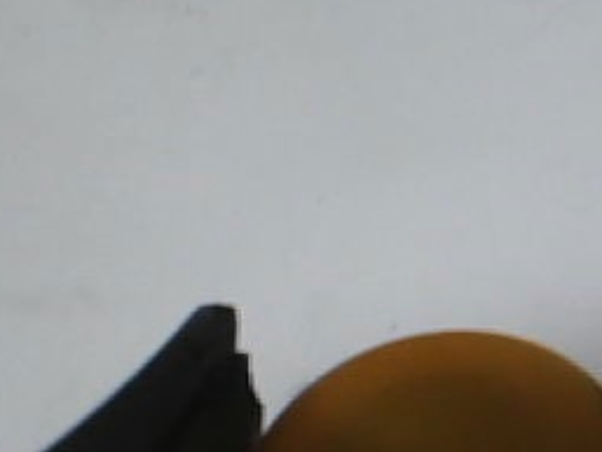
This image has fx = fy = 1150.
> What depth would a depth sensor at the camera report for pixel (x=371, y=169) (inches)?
11.2 in
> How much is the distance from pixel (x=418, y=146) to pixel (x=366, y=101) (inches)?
0.7 in
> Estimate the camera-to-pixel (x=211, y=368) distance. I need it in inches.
4.3 in
